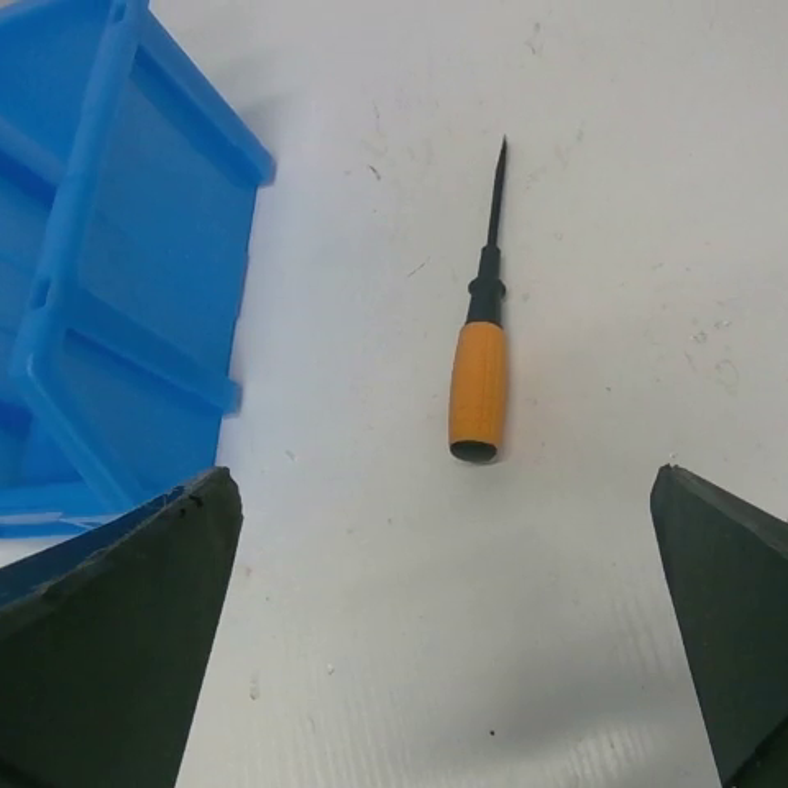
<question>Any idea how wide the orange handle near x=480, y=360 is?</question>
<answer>2.2 cm</answer>
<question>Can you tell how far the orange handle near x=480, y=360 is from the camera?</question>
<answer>28.4 cm</answer>
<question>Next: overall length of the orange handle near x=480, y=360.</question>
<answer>5.6 cm</answer>
